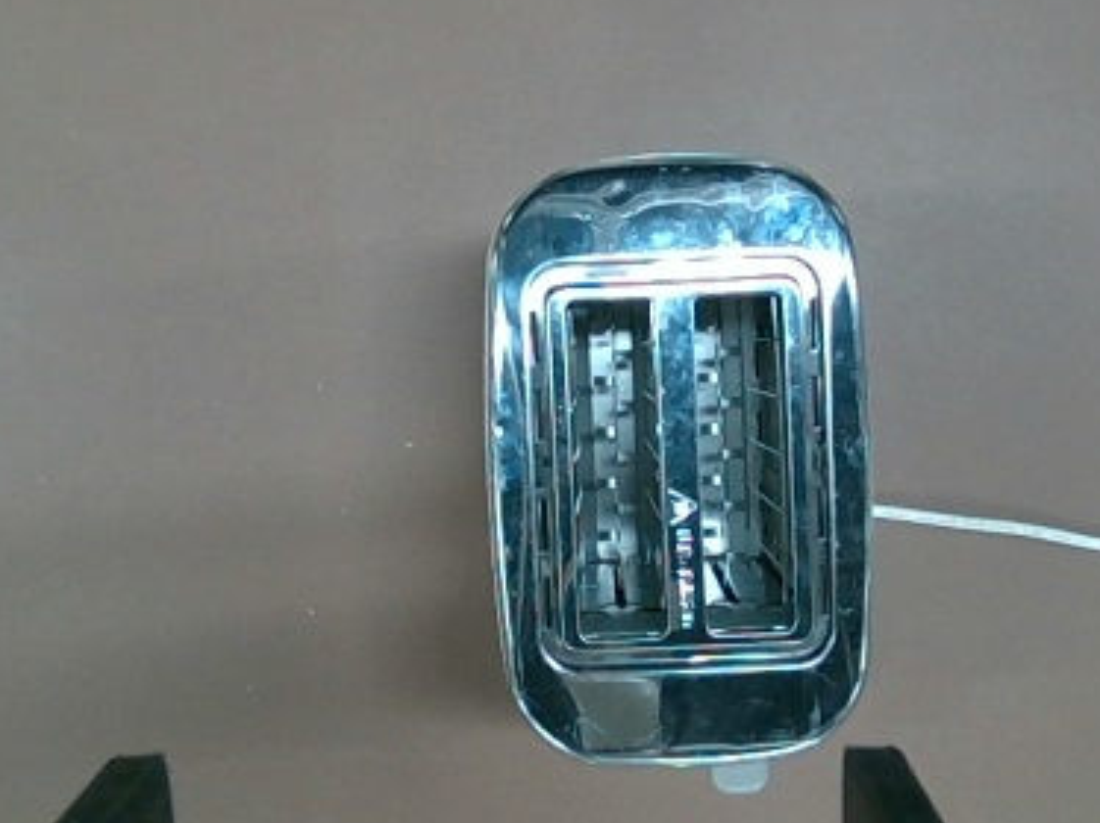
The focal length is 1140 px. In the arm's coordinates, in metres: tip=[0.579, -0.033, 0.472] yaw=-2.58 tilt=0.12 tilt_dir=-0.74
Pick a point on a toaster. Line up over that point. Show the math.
Toaster: at (672, 457)
Going straight down, the gripper lands at: (573, 502)
Offset right in the image ≈ 0.039 m
Offset up in the image ≈ 0.018 m
Image right, in the arm's axes = (cos(yaw), sin(yaw)) = (cos(-2.58), sin(-2.58)) = (-0.846, -0.533)
Image up, in the arm's axes = (-sin(yaw), cos(yaw)) = (0.533, -0.846)
Move = offset right × image right + offset up × image up = 0.039 × (-0.846, -0.533) + 0.018 × (0.533, -0.846) = (-0.023, -0.036) m
Goal = tip + move = (0.579, -0.033) + (-0.023, -0.036) = (0.556, -0.069) m
Length of the move = √((-0.023)² + (-0.036)²) = 0.043 m
Lined up already (within 0.02 m)? 0.043 ≥ 0.02, so no
